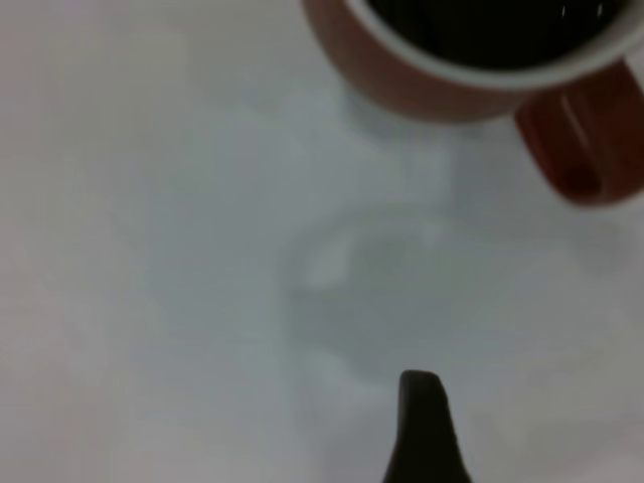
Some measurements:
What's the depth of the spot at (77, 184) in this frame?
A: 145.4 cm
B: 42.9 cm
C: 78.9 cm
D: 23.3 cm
D
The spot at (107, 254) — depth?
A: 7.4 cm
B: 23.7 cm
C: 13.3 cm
B
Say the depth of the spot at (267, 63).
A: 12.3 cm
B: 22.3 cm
B
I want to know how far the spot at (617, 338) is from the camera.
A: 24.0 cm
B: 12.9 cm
A
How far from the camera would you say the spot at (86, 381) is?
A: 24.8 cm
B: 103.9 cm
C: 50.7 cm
A
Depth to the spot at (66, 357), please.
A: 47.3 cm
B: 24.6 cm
B
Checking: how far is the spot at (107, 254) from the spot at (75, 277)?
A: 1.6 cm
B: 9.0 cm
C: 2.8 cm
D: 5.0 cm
A
